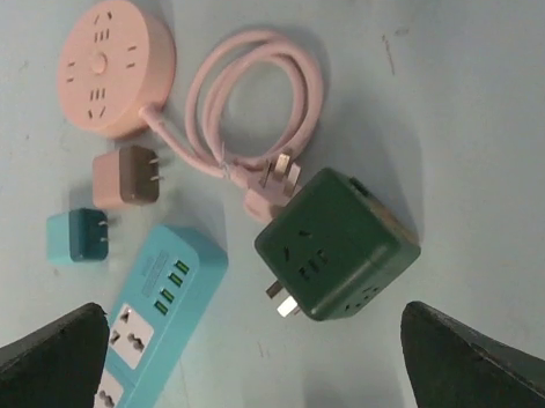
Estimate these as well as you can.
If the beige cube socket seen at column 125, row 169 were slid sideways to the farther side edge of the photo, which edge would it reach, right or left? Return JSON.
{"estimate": "right"}

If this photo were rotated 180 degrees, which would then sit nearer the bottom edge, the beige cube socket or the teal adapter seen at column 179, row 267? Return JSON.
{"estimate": "the beige cube socket"}

